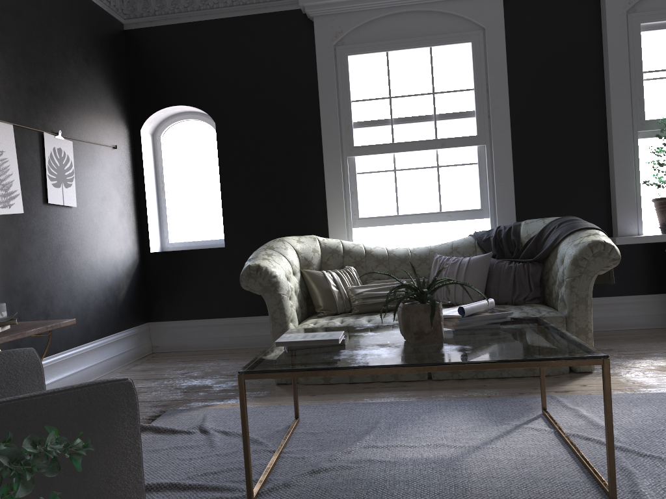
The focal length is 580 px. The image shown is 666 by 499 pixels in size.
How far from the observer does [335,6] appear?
5.66 meters

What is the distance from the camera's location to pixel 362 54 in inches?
226

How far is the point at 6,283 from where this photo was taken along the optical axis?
13.3 feet

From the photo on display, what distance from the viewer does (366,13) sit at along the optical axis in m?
5.69

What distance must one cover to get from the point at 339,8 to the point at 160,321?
12.2 ft

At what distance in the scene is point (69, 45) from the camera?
507 centimetres

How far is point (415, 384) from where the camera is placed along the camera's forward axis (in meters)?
4.14

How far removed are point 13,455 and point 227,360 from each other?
16.2ft

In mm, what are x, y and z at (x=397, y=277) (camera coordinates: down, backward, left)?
(145, -5185, -576)

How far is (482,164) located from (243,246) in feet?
8.48

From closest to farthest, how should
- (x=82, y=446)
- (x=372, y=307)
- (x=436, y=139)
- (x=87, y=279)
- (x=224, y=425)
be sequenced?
1. (x=82, y=446)
2. (x=224, y=425)
3. (x=372, y=307)
4. (x=87, y=279)
5. (x=436, y=139)

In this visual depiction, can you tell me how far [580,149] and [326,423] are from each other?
12.9ft

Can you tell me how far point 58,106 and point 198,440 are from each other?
3.21m

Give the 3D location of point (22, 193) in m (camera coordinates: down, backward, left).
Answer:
(-0.51, -4.30, 2.32)

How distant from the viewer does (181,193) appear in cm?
649

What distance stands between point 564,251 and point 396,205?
1.92 metres

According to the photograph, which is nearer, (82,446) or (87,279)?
(82,446)

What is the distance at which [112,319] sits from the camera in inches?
216

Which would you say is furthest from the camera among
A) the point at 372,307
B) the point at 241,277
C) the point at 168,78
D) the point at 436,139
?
the point at 168,78

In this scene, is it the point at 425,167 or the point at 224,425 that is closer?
the point at 224,425

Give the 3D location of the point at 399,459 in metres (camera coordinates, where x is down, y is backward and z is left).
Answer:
(0.95, -2.76, -0.32)

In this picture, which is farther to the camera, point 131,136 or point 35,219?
point 131,136

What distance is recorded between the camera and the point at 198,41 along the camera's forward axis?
6046 mm
